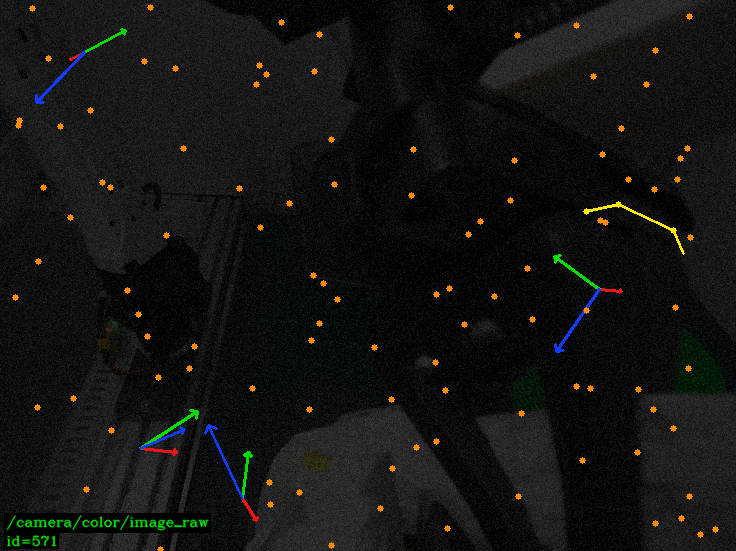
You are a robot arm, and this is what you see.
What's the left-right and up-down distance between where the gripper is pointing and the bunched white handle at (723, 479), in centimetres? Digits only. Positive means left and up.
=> (-6.4, +3.7)
